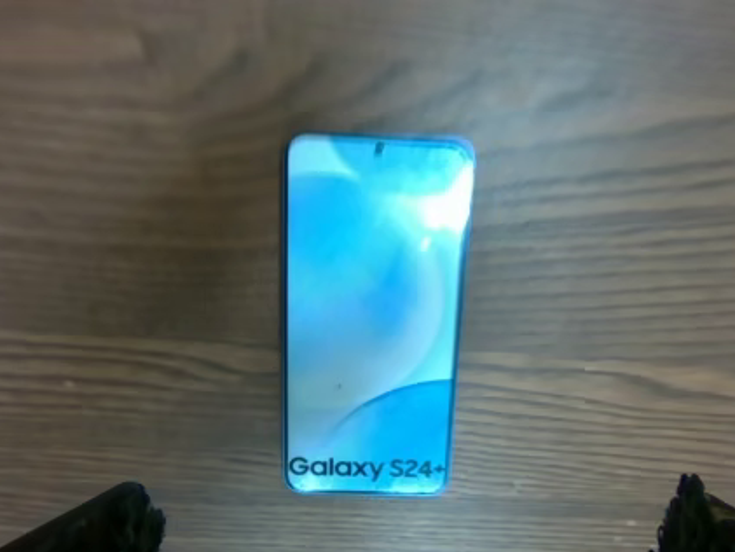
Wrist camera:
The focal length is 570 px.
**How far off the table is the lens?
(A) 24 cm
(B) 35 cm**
(A) 24 cm

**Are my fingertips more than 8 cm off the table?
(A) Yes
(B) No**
(A) Yes

